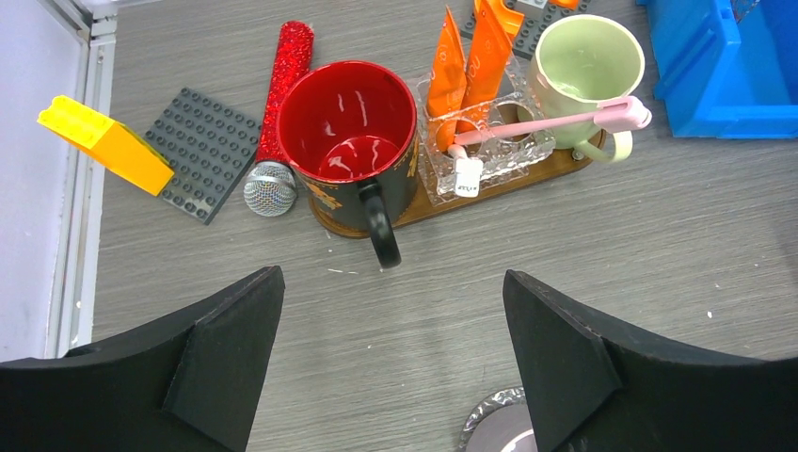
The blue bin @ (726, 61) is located 376 mm from the end effector's fingertips.
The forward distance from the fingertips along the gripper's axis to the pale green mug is 277 mm.
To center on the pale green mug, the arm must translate right.
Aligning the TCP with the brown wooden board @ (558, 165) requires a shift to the right.
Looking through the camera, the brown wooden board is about 397 mm away.
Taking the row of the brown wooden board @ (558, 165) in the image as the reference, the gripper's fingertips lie below it.
